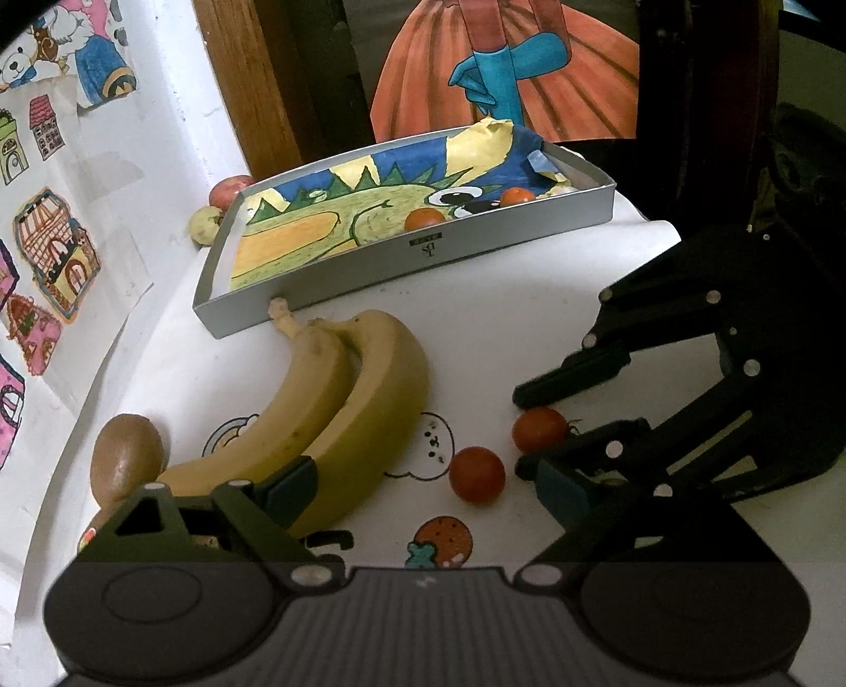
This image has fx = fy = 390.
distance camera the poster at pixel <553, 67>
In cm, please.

The poster at pixel <553, 67> sits about 58.0cm away.

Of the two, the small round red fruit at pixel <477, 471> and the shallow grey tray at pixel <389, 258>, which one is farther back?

The shallow grey tray lies farther out.

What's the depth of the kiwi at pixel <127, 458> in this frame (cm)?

Somewhere near 17.0cm.

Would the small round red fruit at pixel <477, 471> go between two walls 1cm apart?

No.

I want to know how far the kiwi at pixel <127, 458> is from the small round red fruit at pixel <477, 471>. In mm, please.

I'd say 191mm.

